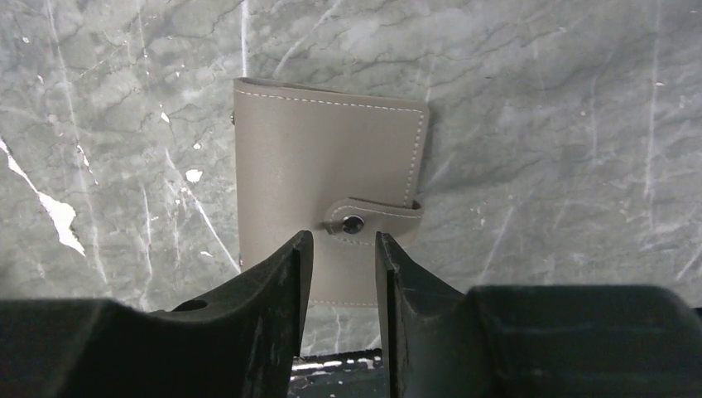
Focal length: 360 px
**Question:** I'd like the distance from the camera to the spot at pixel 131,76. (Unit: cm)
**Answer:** 15.0 cm

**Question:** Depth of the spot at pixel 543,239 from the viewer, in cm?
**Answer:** 17.8 cm

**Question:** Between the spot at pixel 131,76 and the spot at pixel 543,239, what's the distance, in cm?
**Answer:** 20.3 cm

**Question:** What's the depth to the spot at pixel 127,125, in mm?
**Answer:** 160 mm

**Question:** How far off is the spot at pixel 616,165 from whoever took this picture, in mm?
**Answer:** 158 mm

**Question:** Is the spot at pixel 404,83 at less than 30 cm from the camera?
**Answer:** yes

